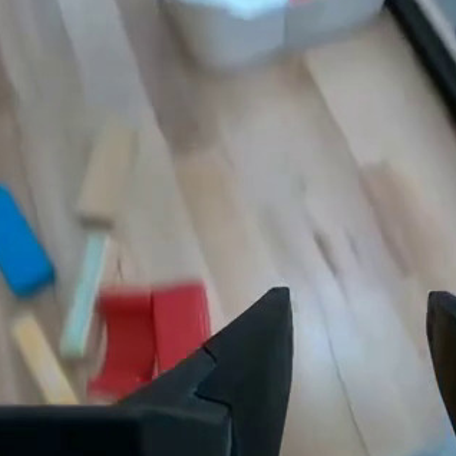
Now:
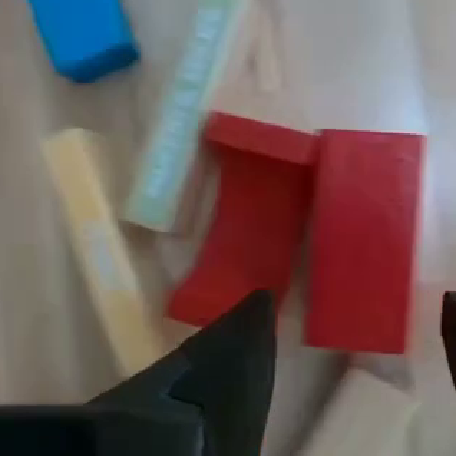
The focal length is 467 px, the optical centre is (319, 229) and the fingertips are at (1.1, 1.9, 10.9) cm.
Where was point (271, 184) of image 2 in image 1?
[134, 322]
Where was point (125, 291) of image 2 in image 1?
[64, 388]
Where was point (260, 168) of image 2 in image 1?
[128, 314]
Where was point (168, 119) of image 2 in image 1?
[77, 300]
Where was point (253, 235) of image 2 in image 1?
[129, 347]
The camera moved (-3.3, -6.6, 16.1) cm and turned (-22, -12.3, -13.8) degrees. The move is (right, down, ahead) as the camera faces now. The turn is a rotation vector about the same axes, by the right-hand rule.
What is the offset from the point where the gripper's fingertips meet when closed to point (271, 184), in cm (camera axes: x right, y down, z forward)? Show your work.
Match in image 1: (134, 322)
Lens distortion: small
Corrected for the turn = (134, 322) rotated by (22, 12.3, 13.8) degrees = (246, 108)
Disparity in y = 108 - 184 = -76 px
Pixels from centre = 108 - 229 = -121 px
Depth = (focal length * move down - pixels from centre * move ahead) / disparity = (467 * (-6.6) - (-121) * 16.1) / (-76) = (-3082.2 - (-1948.1)) / (-76) = -1134.1 / (-76) = 14.9 cm
Right of the camera = (x - centre x) * depth / focal length = (271 - 319) * 14.9 / 467 = -1.5 cm
Down from the camera = (y - centre y) * depth / focal length = (184 - 229) * 14.9 / 467 = -1.4 cm
Offset = (right, down, depth) - fingertips = (-1.5, -1.4, 14.9) - (1.1, 1.9, 10.9) = (-2.6, -3.3, 4.0) cm
Between the fingers? no
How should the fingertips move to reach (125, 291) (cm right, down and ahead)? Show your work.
Match in image 1: (64, 388)
Lens distortion: small
Corrected for the turn = (64, 388) rotated by (22, 12.3, 13.8) degrees = (181, 152)
Disparity in y = 152 - 291 = -139 px
Pixels from centre = 152 - 229 = -77 px
Depth = (focal length * move down - pixels from centre * move ahead) / disparity = (467 * (-6.6) - (-77) * 16.1) / (-139) = (-3082.2 - (-1239.7)) / (-139) = -1842.5 / (-139) = 13.3 cm
Right of the camera = (x - centre x) * depth / focal length = (125 - 319) * 13.3 / 467 = -5.5 cm
Down from the camera = (y - centre y) * depth / focal length = (291 - 229) * 13.3 / 467 = 1.8 cm
Offset = (right, down, depth) - fingertips = (-5.5, 1.8, 13.3) - (1.1, 1.9, 10.9) = (-6.6, -0.1, 2.4) cm
Between the fingers? no
